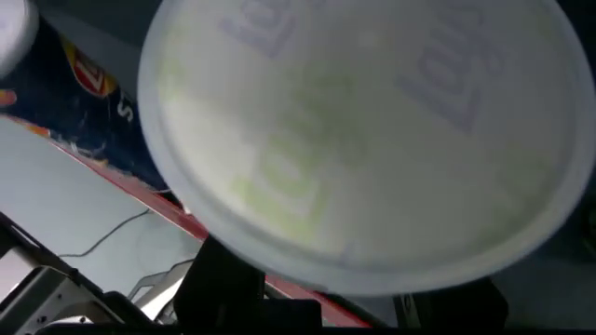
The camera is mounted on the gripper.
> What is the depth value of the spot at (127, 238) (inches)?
45.1 inches
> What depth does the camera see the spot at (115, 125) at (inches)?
8.3 inches
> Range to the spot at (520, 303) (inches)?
10.7 inches
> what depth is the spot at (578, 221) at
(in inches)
11.5 inches
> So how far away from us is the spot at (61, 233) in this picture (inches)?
47.3 inches
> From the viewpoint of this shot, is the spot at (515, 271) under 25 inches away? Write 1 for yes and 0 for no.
1
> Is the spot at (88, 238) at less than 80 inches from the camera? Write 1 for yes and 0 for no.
1
